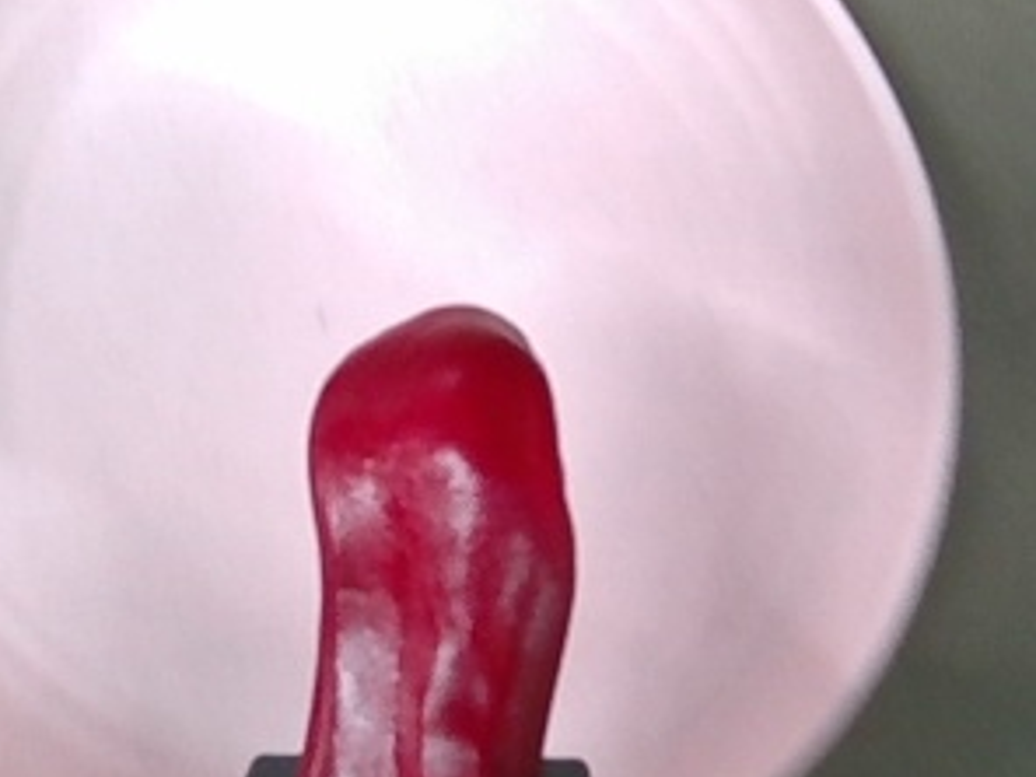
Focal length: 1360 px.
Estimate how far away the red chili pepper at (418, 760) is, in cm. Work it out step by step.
Real span ~ 2.4 cm
Edges: (307, 751), (537, 770)
Span in pixels = sqrt((537 - 307)**2 + (770 - 751)**2) = 231 px
Depth = focal length * real span / span in pixels = 1360 * 2.4 / 231 = 14.1 cm
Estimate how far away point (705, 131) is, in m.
0.203
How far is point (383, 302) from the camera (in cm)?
22.4
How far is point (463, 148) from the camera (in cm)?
21.4
